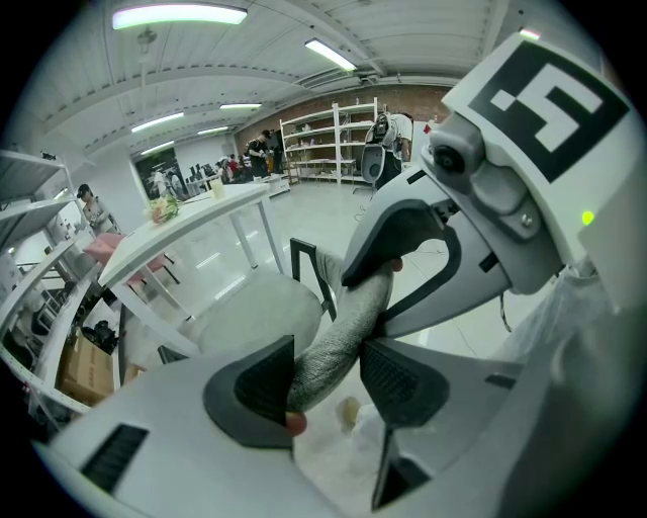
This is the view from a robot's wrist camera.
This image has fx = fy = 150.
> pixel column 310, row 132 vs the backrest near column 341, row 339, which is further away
Pixel column 310, row 132.
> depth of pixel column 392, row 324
Around 9.1 centimeters.
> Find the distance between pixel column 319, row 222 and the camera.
Around 206.5 centimeters.
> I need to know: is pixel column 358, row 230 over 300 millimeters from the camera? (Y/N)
N.
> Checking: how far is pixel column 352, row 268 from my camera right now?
Around 12.4 centimeters.
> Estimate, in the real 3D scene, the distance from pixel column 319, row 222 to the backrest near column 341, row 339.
Around 205.3 centimeters.
